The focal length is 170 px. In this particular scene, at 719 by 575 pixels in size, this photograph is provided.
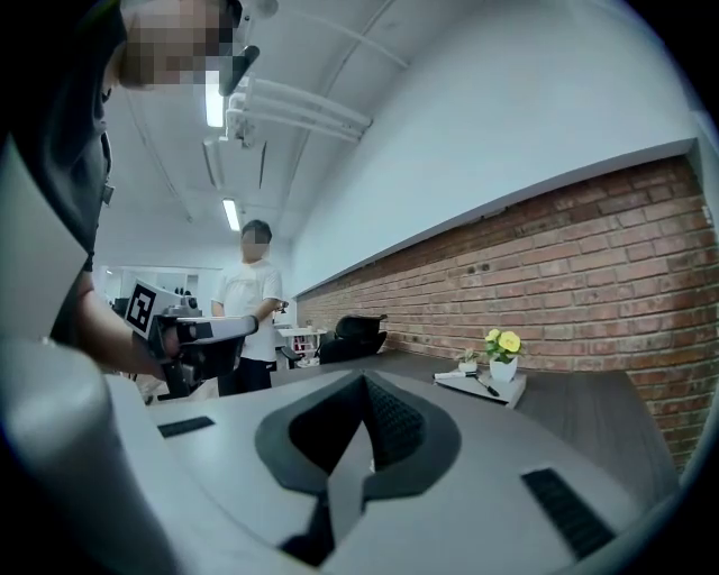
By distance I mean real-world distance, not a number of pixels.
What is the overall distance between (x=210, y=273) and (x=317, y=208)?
3319mm

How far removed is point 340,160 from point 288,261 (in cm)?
324.0

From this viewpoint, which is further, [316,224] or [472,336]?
[316,224]

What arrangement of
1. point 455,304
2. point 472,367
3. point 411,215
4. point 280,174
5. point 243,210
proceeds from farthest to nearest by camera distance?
point 243,210 → point 280,174 → point 411,215 → point 455,304 → point 472,367

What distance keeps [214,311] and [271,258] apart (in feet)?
12.40

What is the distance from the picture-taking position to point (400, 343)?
3.540 ft

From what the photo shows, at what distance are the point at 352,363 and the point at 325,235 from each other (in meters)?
1.66

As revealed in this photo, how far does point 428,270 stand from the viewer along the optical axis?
0.92 m

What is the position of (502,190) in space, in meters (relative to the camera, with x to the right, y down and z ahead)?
(0.523, -0.354, 0.469)

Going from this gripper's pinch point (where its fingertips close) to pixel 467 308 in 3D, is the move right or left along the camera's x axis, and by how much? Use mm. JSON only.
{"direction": "right", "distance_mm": 506}

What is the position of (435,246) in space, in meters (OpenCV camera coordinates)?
(0.412, -0.220, 0.887)

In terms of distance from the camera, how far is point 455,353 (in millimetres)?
745

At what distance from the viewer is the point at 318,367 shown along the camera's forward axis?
0.79 meters

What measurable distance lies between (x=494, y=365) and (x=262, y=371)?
111.0cm

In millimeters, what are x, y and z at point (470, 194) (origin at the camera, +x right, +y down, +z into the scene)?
(453, -379, 584)

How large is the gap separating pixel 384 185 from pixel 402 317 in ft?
3.00

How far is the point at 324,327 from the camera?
233.3cm

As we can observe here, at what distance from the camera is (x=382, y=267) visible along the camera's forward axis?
1.29m

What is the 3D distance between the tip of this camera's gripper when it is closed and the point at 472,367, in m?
0.55

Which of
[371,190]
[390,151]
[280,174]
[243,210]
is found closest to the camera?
[390,151]

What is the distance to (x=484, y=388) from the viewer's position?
0.36 m

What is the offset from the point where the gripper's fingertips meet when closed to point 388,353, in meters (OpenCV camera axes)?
(0.178, 0.375, 0.920)

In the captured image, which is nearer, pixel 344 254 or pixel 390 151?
pixel 390 151

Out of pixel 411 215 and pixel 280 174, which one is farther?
pixel 280 174

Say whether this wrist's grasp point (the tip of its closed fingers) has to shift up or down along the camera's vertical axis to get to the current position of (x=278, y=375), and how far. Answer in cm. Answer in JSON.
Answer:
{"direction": "down", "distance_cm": 35.0}

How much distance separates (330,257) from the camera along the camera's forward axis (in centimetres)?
185.6

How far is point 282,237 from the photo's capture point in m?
4.36
